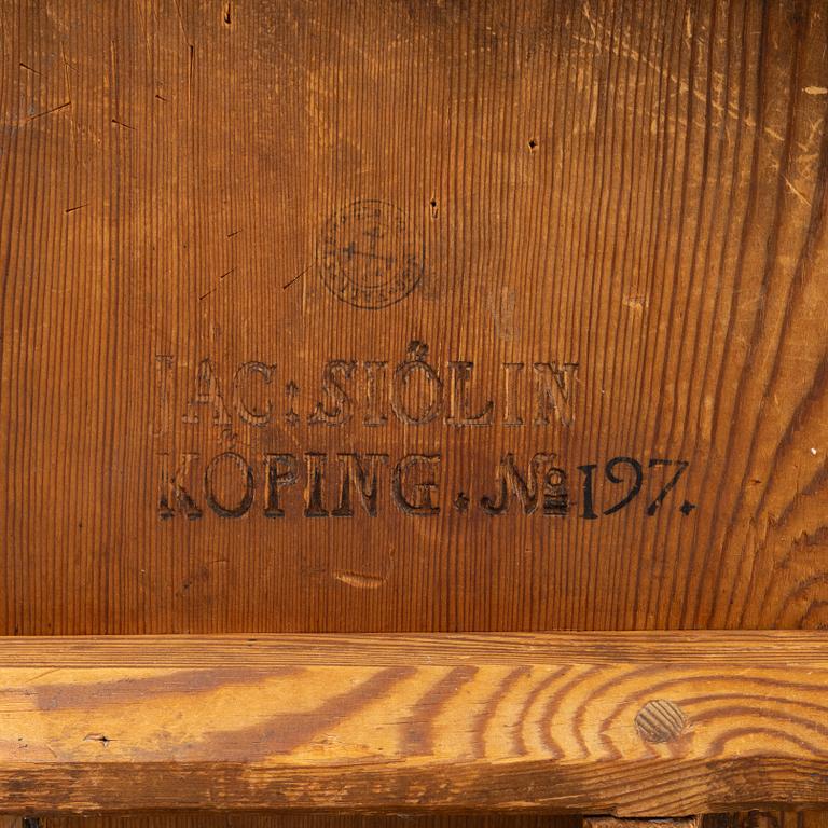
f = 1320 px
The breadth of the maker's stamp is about 22 mm.
